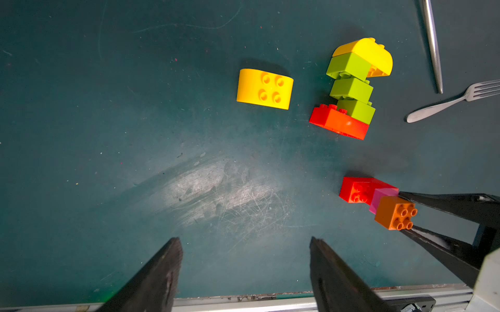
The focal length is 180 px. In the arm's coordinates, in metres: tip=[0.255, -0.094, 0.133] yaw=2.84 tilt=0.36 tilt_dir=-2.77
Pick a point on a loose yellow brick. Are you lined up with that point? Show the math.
Loose yellow brick: pixel (265, 88)
Going straight down, the gripper lands at: (217, 169)
Gap right in the image ≈ 0.051 m
Gap up in the image ≈ 0.086 m
Image right, in the arm's axes = (cos(yaw), sin(yaw)) = (cos(2.84), sin(2.84)) = (-0.955, 0.297)
Image up, in the arm's axes = (-sin(yaw), cos(yaw)) = (-0.297, -0.955)
Move = gap right * image right + gap up * image up = 0.051 * (-0.955, 0.297) + 0.086 * (-0.297, -0.955) = (-0.074, -0.067) m
New position = tip + move = (0.255, -0.094) + (-0.074, -0.067) = (0.181, -0.161) m
Length of the move = sqrt((-0.074)^2 + (-0.067)^2) = 0.100 m
Lined up (within 0.02 m)? 0.100 >= 0.02, so no
